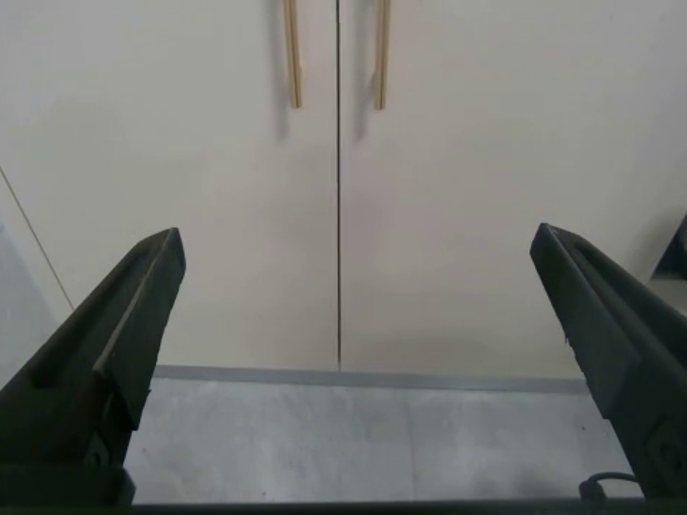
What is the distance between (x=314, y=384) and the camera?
33.83 inches

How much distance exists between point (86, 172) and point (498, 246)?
488 millimetres

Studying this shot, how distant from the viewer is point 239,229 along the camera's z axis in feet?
1.845

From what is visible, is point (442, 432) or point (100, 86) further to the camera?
point (442, 432)

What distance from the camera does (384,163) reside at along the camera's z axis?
0.503 meters

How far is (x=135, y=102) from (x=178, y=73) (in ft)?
0.193

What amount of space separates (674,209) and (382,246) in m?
0.327

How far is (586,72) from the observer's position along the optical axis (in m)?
0.438

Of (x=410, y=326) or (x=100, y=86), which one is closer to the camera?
(x=100, y=86)

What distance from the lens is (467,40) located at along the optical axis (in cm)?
42.4

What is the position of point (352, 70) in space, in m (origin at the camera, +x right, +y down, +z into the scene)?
(0.009, -0.176, 0.442)

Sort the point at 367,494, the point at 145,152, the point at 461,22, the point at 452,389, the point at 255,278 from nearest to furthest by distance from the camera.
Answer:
the point at 461,22 → the point at 145,152 → the point at 255,278 → the point at 367,494 → the point at 452,389

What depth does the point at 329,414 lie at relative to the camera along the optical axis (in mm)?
816

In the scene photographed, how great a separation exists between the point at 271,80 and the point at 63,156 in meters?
0.255

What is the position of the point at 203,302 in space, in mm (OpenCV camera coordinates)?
(-193, 63, 642)

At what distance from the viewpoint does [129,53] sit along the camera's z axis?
43.8cm

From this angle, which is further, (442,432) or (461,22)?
(442,432)

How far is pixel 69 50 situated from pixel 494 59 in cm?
40.1

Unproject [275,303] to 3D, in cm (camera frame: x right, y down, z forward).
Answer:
(-9.3, 6.4, 64.0)

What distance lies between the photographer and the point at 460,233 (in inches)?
21.98

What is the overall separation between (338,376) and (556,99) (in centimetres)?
57.4

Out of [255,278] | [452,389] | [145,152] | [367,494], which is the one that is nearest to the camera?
[145,152]

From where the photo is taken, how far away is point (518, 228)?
55.0cm
